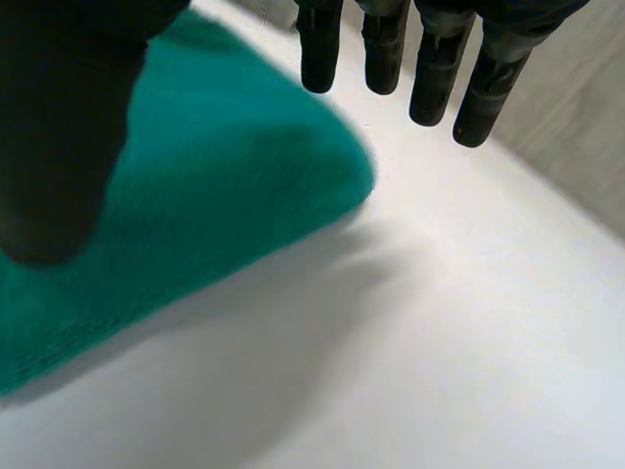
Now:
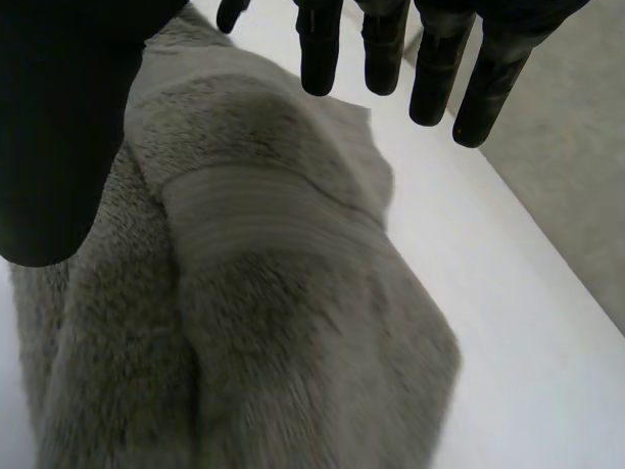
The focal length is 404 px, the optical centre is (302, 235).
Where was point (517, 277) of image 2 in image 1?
[462, 174]
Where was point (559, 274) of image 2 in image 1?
[503, 163]
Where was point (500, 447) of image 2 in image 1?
[484, 351]
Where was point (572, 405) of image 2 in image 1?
[547, 285]
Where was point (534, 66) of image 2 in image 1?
out of view
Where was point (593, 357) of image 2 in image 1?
[556, 233]
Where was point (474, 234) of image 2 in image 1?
[407, 141]
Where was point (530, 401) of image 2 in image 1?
[505, 293]
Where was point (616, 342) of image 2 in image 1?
[573, 215]
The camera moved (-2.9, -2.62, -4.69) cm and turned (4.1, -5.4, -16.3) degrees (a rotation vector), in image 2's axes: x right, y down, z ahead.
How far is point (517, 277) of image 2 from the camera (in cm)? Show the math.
In image 1: (462, 174)
Lens distortion: small
Without the rotation = (462, 174) rotated by (-4.1, 5.4, 16.3) degrees = (514, 255)
Shift in y = 255 - 277 = -22 px
Pixels from centre = 255 - 235 = 20 px
Depth = (focal length * move down - pixels from centre * move ahead) / shift = (404 * (-2.62) - 20 * (-4.69)) / (-22) = (-1058.48 - (-93.8)) / (-22) = -964.68 / (-22) = 43.8 cm
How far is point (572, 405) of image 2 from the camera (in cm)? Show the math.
In image 1: (547, 285)
Lens distortion: small
Without the rotation = (547, 285) rotated by (-4.1, 5.4, 16.3) degrees = (576, 397)
Shift in y = 397 - 405 = -8 px, too small to triangulate
Depth ~ 32.9 cm
